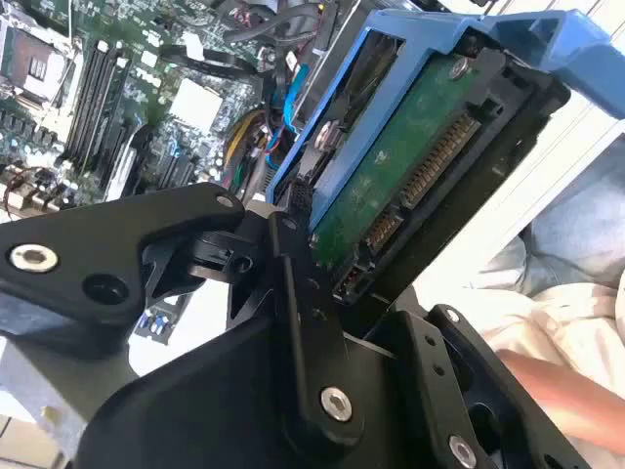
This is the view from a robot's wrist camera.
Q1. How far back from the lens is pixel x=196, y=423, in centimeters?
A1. It's roughly 5.7 centimeters from the lens.

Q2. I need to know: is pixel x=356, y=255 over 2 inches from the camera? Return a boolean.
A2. true

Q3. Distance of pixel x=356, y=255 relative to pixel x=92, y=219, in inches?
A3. 2.5 inches

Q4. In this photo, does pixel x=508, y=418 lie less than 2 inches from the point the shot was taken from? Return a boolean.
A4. false

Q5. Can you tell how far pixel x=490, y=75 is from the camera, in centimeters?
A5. About 8.3 centimeters from the camera.

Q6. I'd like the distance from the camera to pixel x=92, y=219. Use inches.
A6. Maybe 3.0 inches.

